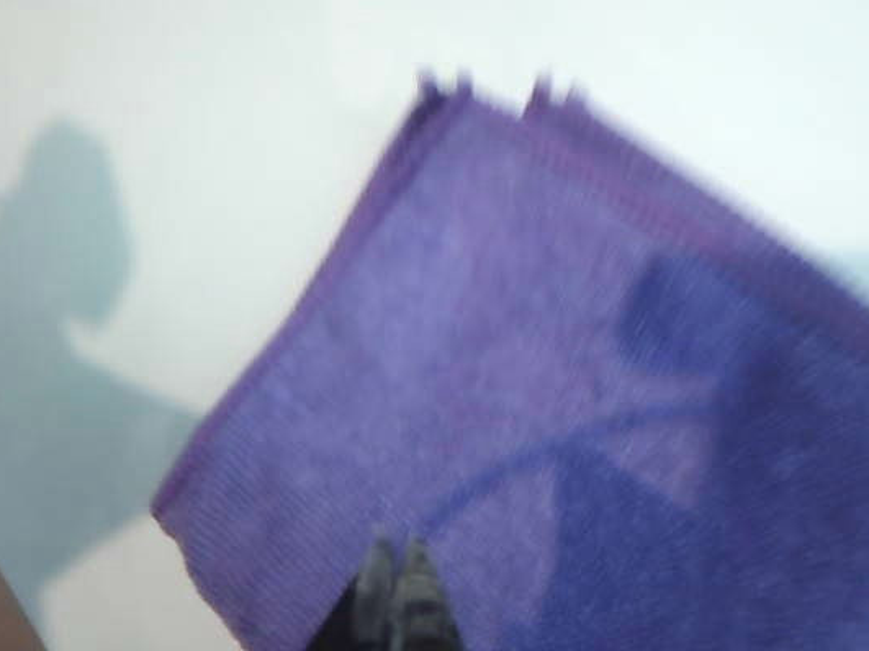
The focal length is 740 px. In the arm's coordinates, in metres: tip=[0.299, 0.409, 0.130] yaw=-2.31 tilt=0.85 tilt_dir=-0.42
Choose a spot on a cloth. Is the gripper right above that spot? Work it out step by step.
Cloth: at (549, 365)
Spot straight below the gripper: (559, 499)
Error right in the picture ≈ -0.002 m
Error up in the picture ≈ 0.031 m
Picture right, in the arm's axes = (cos(yaw), sin(yaw)) = (cos(-2.31), sin(-2.31)) = (-0.674, -0.739)
Picture up, in the arm's axes = (-sin(yaw), cos(yaw)) = (0.739, -0.674)
Move = error right × picture right + error up × picture up = -0.002 × (-0.674, -0.739) + 0.031 × (0.739, -0.674) = (0.024, -0.019) m
Goal = tip + move = (0.299, 0.409) + (0.024, -0.019) = (0.323, 0.390) m
Length of the move = √(0.024² + (-0.019)²) = 0.031 m
Lined up (within 0.02 m)? 0.031 ≥ 0.02, so no
